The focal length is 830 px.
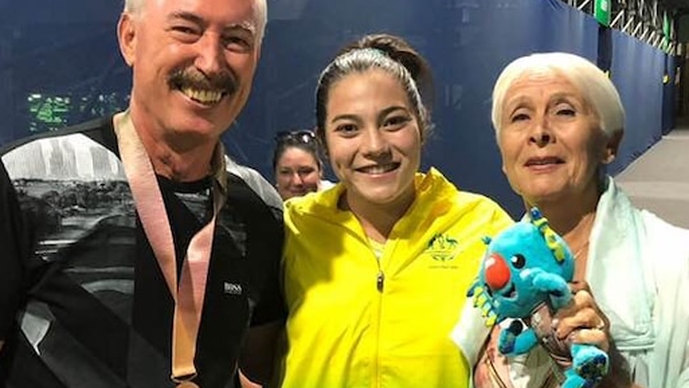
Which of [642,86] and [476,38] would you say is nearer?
[476,38]

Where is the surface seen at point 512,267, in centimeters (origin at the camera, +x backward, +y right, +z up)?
(-114, 23, -10)

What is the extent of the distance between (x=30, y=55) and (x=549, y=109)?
163cm

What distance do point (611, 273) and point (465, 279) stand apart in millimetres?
333

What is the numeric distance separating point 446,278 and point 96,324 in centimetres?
63

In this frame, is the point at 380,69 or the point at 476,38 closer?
the point at 380,69

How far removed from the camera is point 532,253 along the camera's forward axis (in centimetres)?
114

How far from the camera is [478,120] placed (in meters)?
6.37

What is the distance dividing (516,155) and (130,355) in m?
0.70

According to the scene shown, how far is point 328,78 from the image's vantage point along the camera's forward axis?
5.42ft

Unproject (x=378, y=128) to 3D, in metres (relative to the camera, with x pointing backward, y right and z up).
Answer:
(-1.58, 0.06, 0.12)

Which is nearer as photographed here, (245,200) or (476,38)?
(245,200)

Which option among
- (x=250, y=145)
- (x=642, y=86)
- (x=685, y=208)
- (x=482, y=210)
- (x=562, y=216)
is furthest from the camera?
(x=642, y=86)

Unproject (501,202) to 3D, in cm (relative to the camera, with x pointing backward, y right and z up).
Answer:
(-731, 138, -7)

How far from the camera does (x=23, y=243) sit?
124cm

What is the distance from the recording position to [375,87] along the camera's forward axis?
158 cm

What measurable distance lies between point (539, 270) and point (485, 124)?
552cm

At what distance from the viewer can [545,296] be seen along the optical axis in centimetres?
112

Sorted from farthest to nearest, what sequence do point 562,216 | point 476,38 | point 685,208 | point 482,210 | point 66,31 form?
point 685,208, point 476,38, point 66,31, point 482,210, point 562,216

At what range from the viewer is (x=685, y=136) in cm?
2587

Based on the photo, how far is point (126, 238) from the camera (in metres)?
1.29

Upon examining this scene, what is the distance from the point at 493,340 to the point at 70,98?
165 cm

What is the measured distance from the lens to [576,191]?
4.45 feet
